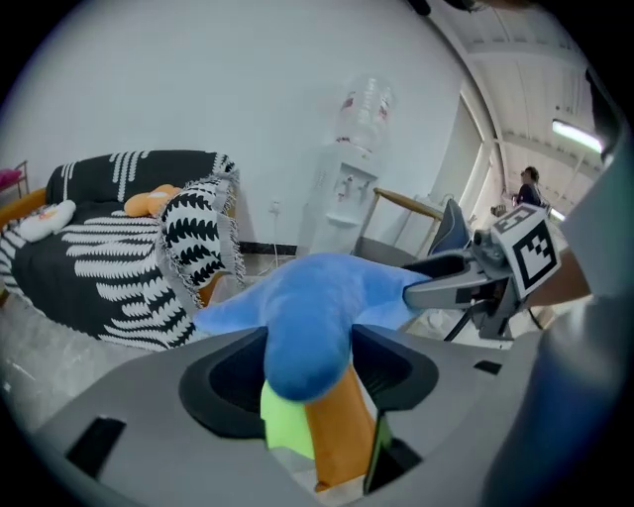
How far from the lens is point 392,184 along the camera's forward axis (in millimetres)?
1107

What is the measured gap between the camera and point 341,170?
2.237 feet

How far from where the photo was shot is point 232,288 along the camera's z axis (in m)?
0.449

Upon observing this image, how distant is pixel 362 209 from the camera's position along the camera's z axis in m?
0.840

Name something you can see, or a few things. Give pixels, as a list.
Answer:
- water dispenser (346, 188)

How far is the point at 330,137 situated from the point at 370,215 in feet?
1.880

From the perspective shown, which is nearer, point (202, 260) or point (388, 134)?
point (202, 260)

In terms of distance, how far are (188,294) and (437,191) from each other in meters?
2.176

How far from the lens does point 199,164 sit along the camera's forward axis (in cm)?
60.1

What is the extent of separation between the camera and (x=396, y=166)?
1025 mm

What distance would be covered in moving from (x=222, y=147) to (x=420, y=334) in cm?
163.9

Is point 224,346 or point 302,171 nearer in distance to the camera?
point 224,346

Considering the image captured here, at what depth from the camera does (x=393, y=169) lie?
3.380ft

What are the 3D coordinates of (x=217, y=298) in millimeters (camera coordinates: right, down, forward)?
(-266, 125, 372)

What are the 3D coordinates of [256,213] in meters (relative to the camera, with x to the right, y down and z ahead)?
(-0.364, -0.268, 0.922)

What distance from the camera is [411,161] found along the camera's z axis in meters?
1.035

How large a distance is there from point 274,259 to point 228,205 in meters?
0.755

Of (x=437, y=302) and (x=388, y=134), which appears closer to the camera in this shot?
(x=437, y=302)
